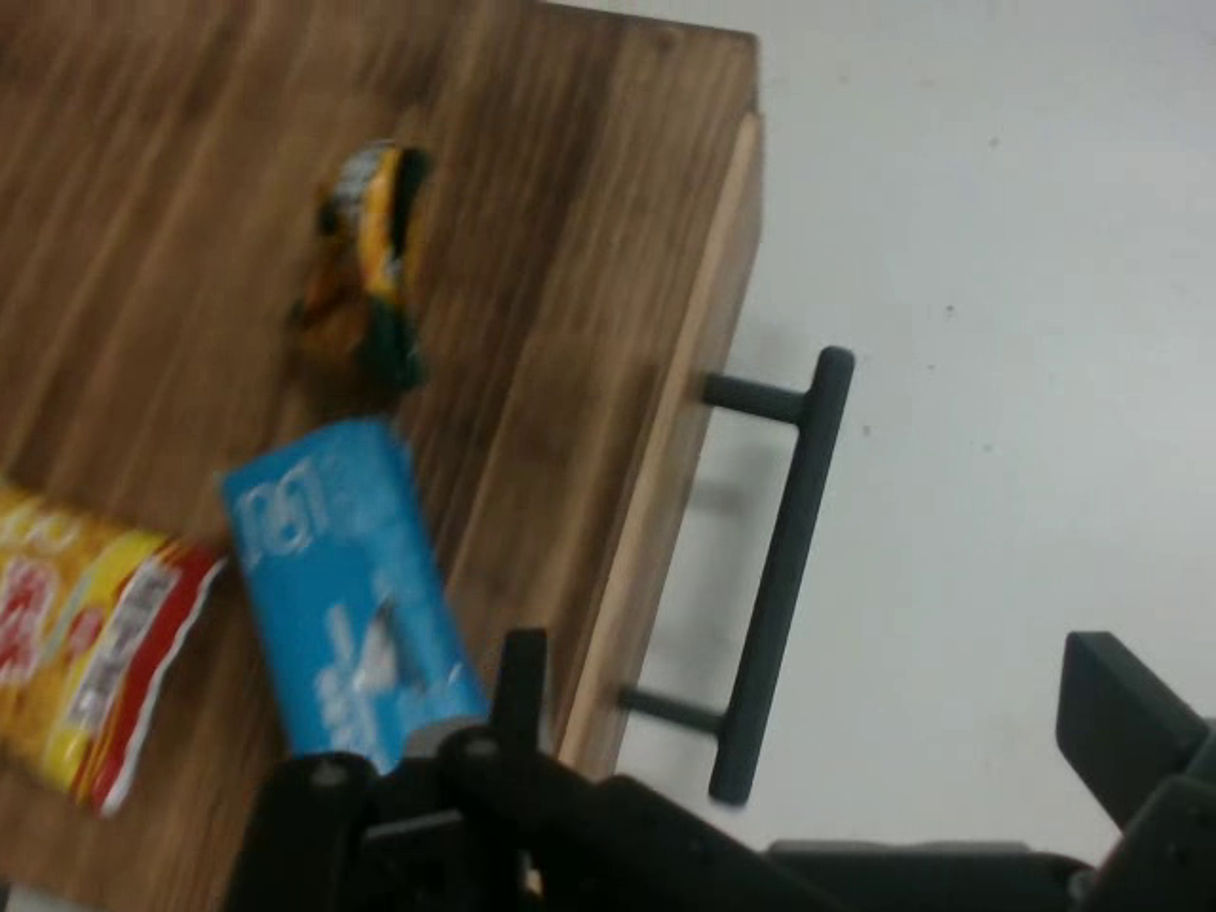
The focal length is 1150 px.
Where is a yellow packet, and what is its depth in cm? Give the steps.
Location: (86, 656)
Edges: (31, 770), (112, 523)
Apparent size = √((112 − 31)² + (770 − 523)²) = 260 px
Physical size ≈ 7.9 cm
Distance = focal length × physical size / apparent size = 1150 × 7.9 / 260 = 34.9 cm
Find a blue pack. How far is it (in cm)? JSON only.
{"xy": [352, 591], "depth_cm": 33.9}
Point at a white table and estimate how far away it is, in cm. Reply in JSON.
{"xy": [1026, 211], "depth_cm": 54.0}
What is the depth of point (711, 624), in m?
0.503
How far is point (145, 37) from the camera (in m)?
0.461
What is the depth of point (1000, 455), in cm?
50.9
